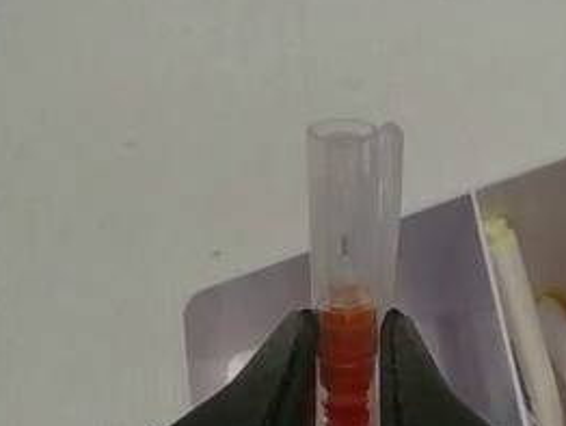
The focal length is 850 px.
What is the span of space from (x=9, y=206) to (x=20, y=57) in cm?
8.1

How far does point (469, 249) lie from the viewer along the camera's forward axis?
251 mm

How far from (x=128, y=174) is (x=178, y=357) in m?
0.091

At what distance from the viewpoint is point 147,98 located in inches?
16.14

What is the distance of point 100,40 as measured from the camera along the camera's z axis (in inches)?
16.86

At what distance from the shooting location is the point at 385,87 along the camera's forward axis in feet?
1.297

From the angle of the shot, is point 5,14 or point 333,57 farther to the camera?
point 5,14

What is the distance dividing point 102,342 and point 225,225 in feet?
0.233

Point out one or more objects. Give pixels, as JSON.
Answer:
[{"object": "clear cap", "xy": [353, 197]}]

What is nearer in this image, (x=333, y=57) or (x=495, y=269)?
(x=495, y=269)

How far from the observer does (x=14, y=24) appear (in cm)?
43.9

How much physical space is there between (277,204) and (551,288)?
0.126 m

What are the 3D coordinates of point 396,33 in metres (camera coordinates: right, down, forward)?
(0.055, -0.086, 0.408)

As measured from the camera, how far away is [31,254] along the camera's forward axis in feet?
1.258

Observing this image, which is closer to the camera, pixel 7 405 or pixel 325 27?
pixel 7 405

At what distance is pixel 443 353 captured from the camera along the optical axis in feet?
1.088

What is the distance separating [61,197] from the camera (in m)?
0.393

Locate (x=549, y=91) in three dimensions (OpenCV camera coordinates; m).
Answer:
(0.124, -0.056, 0.383)
